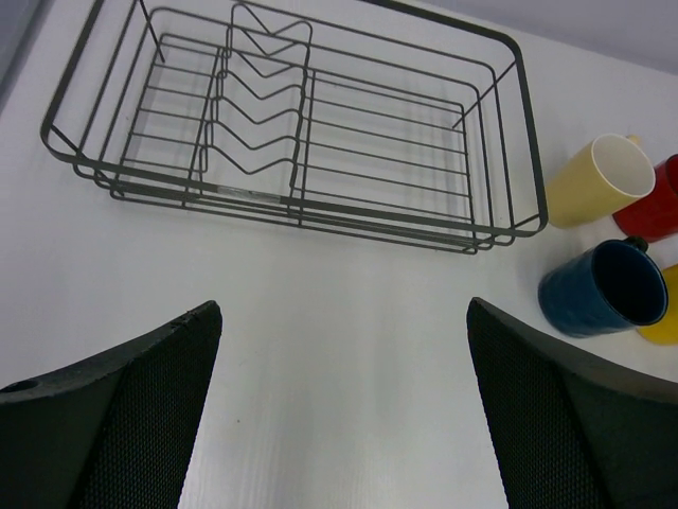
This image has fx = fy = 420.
Where's the dark blue mug near (616, 280) relative to the claw, left or right? Right.
For alignment with the yellow mug near (591, 182), what lateral step should the arm take? Something like 26.5 centimeters to the right.
From the fingertips, how far forward (along the gripper axis) is the yellow mug near (591, 182)? The yellow mug near (591, 182) is 25.8 centimeters ahead.
